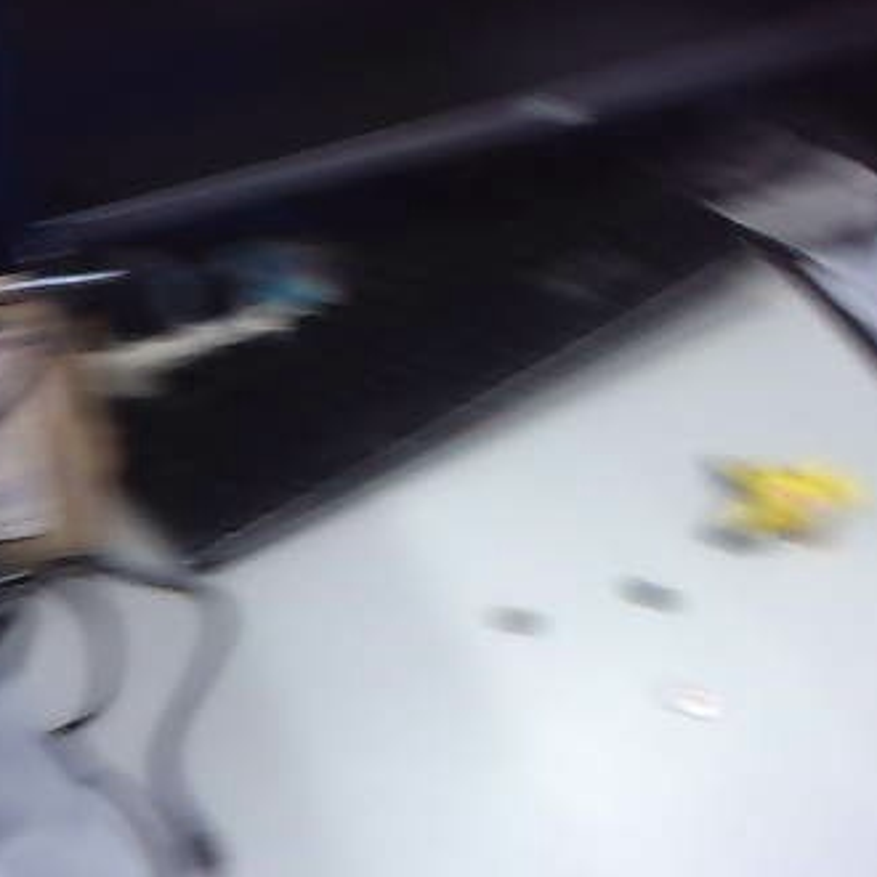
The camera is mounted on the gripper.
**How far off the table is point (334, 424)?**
1.3 inches

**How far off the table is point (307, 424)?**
1.3 inches

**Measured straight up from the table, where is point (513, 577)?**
0.0 inches

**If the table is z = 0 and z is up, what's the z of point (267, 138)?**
6.2 inches

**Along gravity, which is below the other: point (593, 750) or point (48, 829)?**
point (593, 750)

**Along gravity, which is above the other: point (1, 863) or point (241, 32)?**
point (241, 32)

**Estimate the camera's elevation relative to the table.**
18.4 inches

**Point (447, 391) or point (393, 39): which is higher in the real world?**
point (393, 39)

